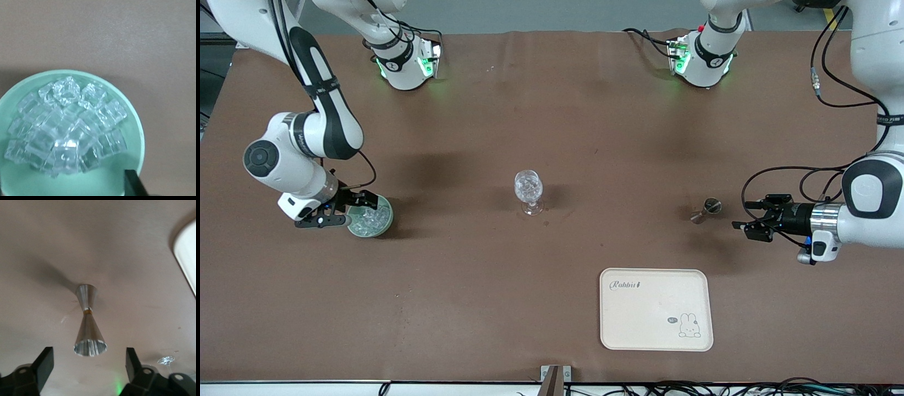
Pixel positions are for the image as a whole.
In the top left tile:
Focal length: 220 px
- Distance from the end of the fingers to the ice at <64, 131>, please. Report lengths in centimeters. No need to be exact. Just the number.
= 5
